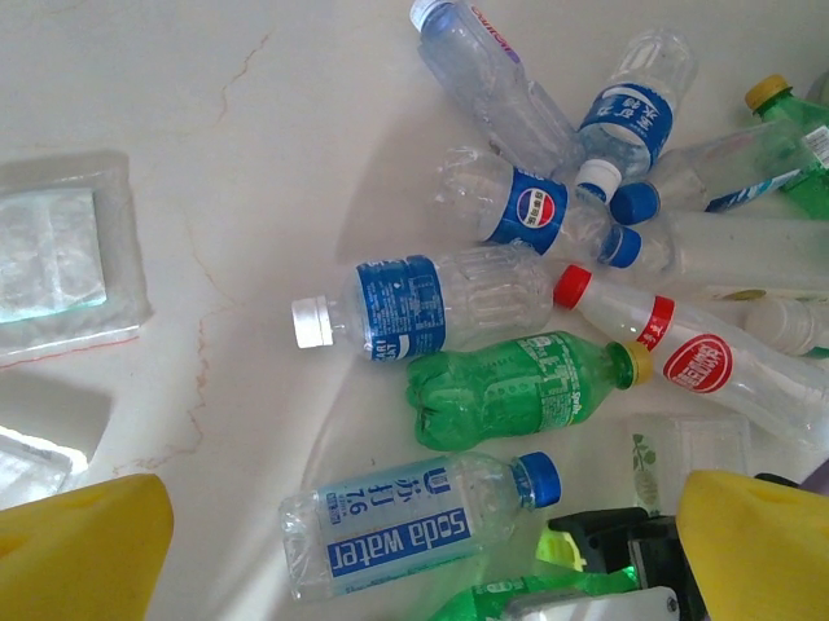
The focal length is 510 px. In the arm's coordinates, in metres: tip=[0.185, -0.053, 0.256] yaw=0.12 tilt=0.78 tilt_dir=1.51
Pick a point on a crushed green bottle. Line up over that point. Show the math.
Crushed green bottle: pixel (505, 388)
Where the gripper would land: (361, 484)
Gap right in the image ~ 0.083 m
Gap up in the image ~ 0.052 m
Image right, in the arm's axes = (cos(yaw), sin(yaw)) = (cos(0.12), sin(0.12)) = (0.993, 0.120)
Image up, in the arm's axes = (-sin(yaw), cos(yaw)) = (-0.120, 0.993)
Move = gap right * image right + gap up * image up = 0.083 * (0.993, 0.120) + 0.052 * (-0.120, 0.993) = (0.076, 0.062) m
New position = tip + move = (0.185, -0.053) + (0.076, 0.062) = (0.261, 0.009) m
Distance to move = sqrt(0.076**2 + 0.062**2) = 0.098 m
Lined up to begin with (within 0.02 m)? 0.098 >= 0.02, so no
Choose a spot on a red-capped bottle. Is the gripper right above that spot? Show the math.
Red-capped bottle: pixel (688, 352)
Where the gripper would land: (361, 484)
Gap right in the image ~ 0.212 m
Gap up in the image ~ 0.079 m
Image right, in the arm's axes = (cos(yaw), sin(yaw)) = (cos(0.12), sin(0.12)) = (0.993, 0.120)
Image up, in the arm's axes = (-sin(yaw), cos(yaw)) = (-0.120, 0.993)
Move = gap right * image right + gap up * image up = 0.212 * (0.993, 0.120) + 0.079 * (-0.120, 0.993) = (0.201, 0.104) m
New position = tip + move = (0.185, -0.053) + (0.201, 0.104) = (0.386, 0.051) m
Distance to move = sqrt(0.201**2 + 0.104**2) = 0.226 m
Lined up (within 0.02 m)? 0.226 >= 0.02, so no
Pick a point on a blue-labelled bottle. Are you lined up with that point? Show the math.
Blue-labelled bottle: pixel (415, 307)
Where the gripper would land: (361, 484)
Gap right in the image ~ 0.028 m
Gap up in the image ~ 0.098 m
Image right, in the arm's axes = (cos(yaw), sin(yaw)) = (cos(0.12), sin(0.12)) = (0.993, 0.120)
Image up, in the arm's axes = (-sin(yaw), cos(yaw)) = (-0.120, 0.993)
Move = gap right * image right + gap up * image up = 0.028 * (0.993, 0.120) + 0.098 * (-0.120, 0.993) = (0.016, 0.101) m
New position = tip + move = (0.185, -0.053) + (0.016, 0.101) = (0.201, 0.048) m
Distance to move = sqrt(0.016**2 + 0.101**2) = 0.102 m
Lined up (within 0.02 m)? 0.102 >= 0.02, so no
